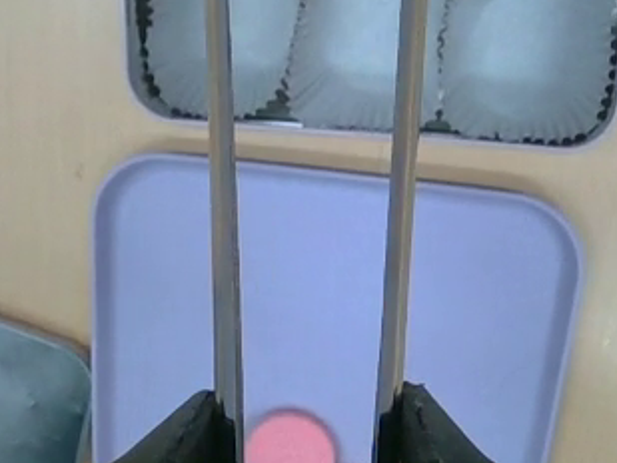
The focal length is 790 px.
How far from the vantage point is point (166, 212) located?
1.221ft

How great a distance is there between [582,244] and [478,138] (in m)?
0.068

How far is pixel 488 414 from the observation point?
1.204 feet

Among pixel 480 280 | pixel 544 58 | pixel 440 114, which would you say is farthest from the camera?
pixel 480 280

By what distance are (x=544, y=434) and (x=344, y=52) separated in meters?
0.195

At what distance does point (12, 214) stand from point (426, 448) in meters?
0.324

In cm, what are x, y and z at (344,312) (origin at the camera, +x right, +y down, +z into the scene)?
(1.7, 3.8, 36.8)

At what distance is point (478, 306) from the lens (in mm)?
357

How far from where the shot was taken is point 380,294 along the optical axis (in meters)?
0.363

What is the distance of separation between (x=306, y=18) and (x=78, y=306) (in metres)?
0.182

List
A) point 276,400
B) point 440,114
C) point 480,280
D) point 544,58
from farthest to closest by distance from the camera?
point 276,400 > point 480,280 > point 440,114 > point 544,58

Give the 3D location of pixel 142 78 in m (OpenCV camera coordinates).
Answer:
(-0.066, -0.060, 0.323)

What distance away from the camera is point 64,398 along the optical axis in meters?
0.402

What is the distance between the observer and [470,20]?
1.007 ft

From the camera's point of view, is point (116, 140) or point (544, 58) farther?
point (116, 140)

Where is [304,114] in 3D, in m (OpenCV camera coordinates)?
(-0.001, -0.047, 0.328)

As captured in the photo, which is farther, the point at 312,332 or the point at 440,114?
the point at 312,332

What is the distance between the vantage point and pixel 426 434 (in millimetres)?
111

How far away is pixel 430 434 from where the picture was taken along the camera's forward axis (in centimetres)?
11.1

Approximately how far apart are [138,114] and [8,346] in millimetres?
139

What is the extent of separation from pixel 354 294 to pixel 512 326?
74mm

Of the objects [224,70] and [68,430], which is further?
[68,430]

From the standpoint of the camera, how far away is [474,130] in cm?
32.3
